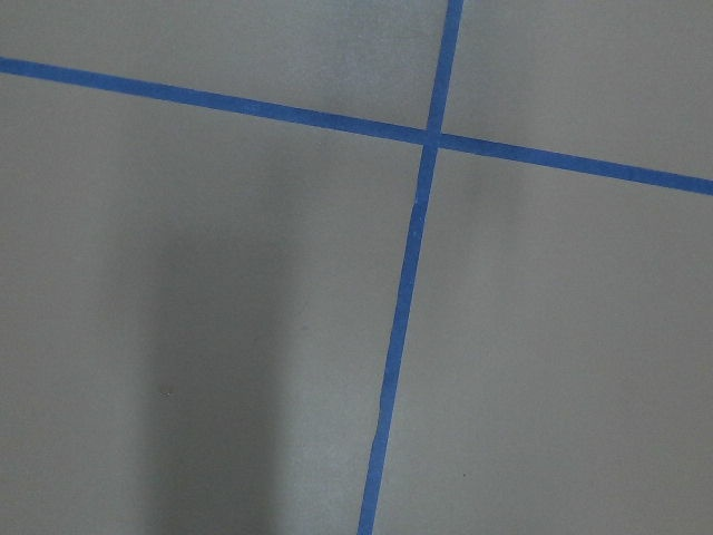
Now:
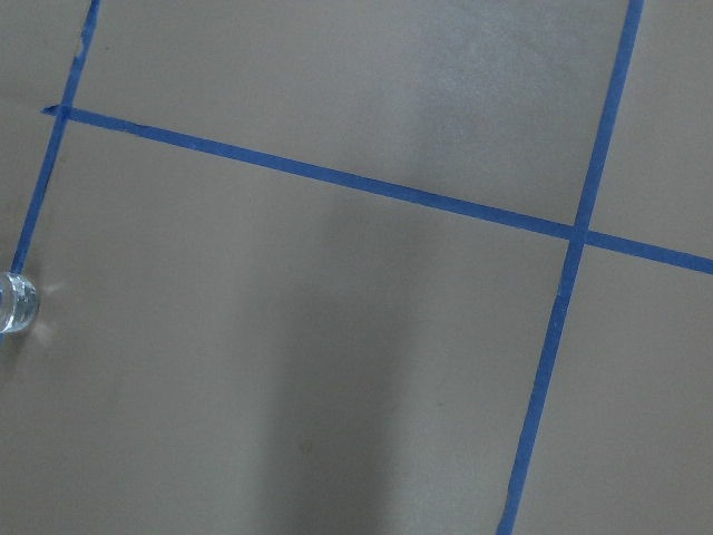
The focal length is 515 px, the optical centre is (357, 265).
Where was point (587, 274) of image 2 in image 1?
[443, 179]
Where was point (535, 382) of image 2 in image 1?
[399, 295]
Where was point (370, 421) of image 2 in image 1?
[233, 355]
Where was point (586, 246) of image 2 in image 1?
[440, 150]
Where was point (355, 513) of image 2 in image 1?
[227, 451]
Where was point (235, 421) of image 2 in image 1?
[83, 374]
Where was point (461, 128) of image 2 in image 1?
[302, 30]
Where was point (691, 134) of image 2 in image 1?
[536, 26]
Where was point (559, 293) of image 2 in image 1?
[417, 201]
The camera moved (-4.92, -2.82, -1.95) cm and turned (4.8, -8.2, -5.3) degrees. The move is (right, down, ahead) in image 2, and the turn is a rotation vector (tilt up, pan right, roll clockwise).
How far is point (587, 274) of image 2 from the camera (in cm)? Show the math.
Same point in image 1: (443, 179)
Lens distortion: small
Without the rotation = (443, 179) rotated by (-4.8, 8.2, 5.3) degrees = (526, 233)
Disparity in x = 526 - 587 = -61 px
Pixels from centre = 526 - 357 = 169 px
Depth = (focal length * move right - pixels from centre * move ahead) / disparity = (515 * (-4.92) - 169 * (-1.95)) / (-61) = (-2533.8 - (-329.55)) / (-61) = -2204.25 / (-61) = 36.1 cm
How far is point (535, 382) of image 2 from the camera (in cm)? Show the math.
Same point in image 1: (399, 295)
Lens distortion: small
Without the rotation = (399, 295) rotated by (-4.8, 8.2, 5.3) degrees = (470, 347)
Disparity in x = 470 - 535 = -65 px
Pixels from centre = 470 - 357 = 113 px
Depth = (focal length * move right - pixels from centre * move ahead) / disparity = (515 * (-4.92) - 113 * (-1.95)) / (-65) = (-2533.8 - (-220.35)) / (-65) = -2313.45 / (-65) = 35.6 cm
